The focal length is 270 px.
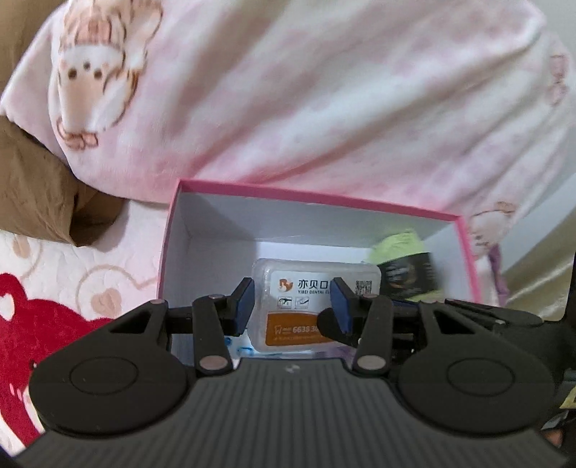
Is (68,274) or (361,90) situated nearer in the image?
(361,90)

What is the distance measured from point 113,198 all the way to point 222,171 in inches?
5.41

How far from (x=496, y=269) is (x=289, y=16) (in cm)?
48.9

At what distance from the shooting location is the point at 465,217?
280mm

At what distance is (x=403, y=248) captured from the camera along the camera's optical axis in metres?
0.26

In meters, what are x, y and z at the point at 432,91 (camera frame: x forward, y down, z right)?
(0.183, -0.110, 0.118)

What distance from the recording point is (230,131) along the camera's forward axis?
0.20m

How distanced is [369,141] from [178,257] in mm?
192

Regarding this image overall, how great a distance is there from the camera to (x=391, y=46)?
0.16 meters

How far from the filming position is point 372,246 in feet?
1.03

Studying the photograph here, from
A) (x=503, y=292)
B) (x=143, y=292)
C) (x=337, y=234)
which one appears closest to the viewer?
(x=143, y=292)

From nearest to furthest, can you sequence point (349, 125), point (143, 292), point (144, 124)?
point (144, 124), point (349, 125), point (143, 292)

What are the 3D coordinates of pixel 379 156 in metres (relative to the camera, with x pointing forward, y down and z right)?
(0.235, -0.062, 0.082)

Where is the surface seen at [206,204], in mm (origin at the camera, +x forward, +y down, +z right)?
(211, -16, -69)

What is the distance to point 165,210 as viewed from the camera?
0.28 metres

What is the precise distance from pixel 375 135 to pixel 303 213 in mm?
93

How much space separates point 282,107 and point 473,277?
0.24m

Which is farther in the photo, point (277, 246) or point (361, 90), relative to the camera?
point (277, 246)

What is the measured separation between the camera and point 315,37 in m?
0.15

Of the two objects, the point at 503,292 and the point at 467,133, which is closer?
the point at 467,133

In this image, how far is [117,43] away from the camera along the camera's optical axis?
123 mm

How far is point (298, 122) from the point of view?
0.20 m

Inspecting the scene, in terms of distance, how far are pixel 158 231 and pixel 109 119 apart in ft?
0.45
